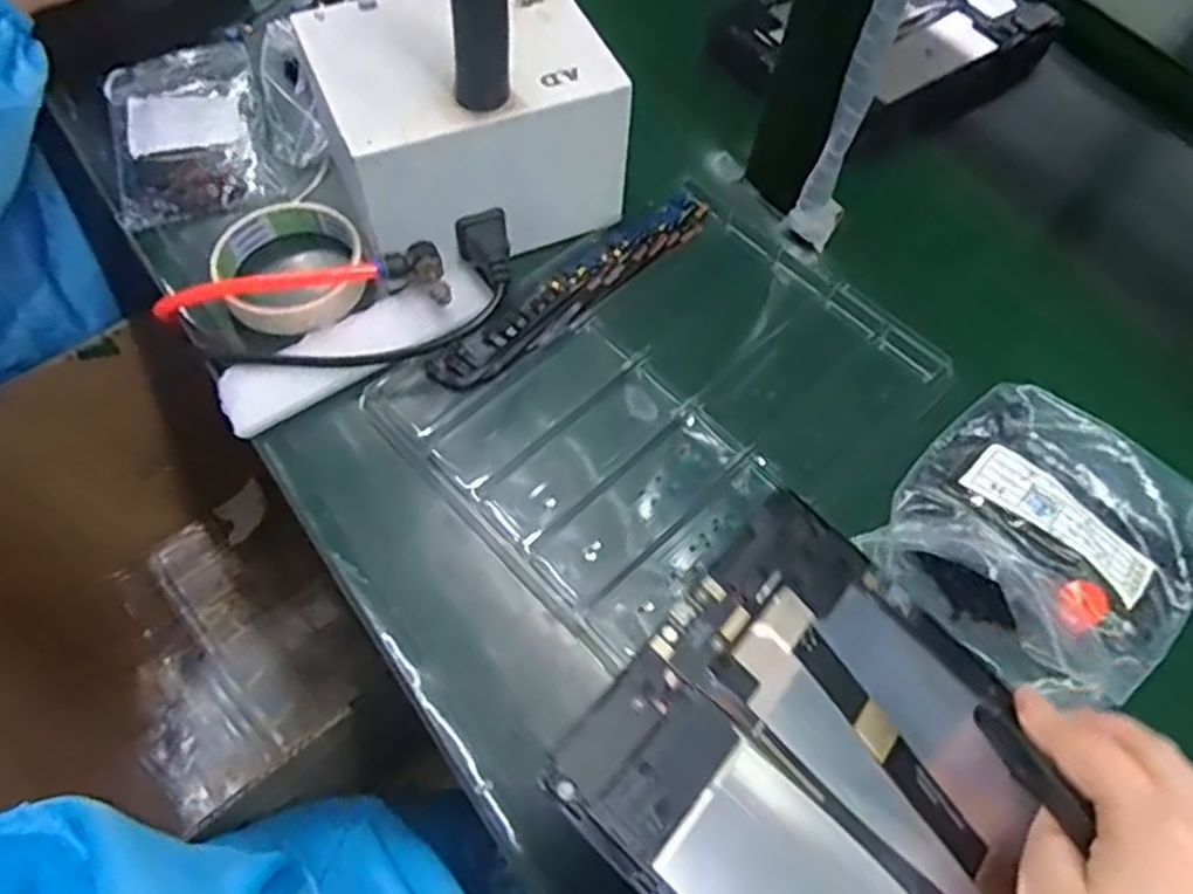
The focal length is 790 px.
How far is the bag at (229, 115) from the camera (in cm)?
53.8
